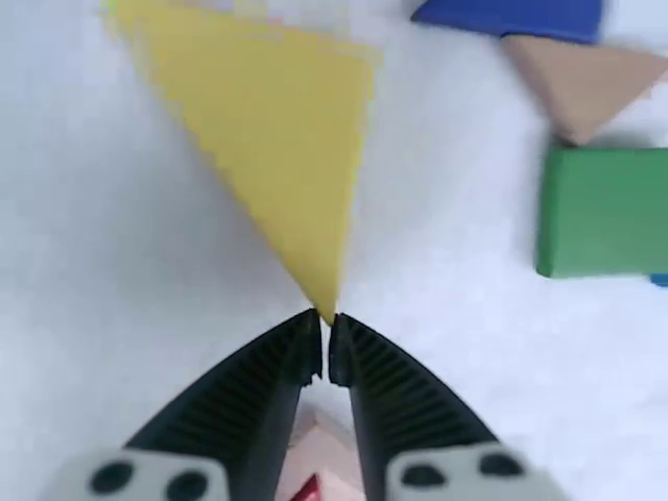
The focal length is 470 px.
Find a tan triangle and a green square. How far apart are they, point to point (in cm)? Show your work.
Tan triangle: at (592, 77), depth ~ 13.8 cm
Green square: at (602, 212), depth ~ 14.8 cm
Difference in the image plane ~ 3.9 cm
Depth difference = 14.8 - 13.8 = 1.0 cm
Straight-line distance = sqrt(difference in the image plane**2 + depth difference**2) = sqrt(3.9**2 + 1.0**2) = 4.0 cm
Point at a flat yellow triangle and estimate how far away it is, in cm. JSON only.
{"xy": [273, 124], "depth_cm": 12.7}
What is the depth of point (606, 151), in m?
0.145
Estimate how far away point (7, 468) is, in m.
0.148
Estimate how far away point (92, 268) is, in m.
0.135
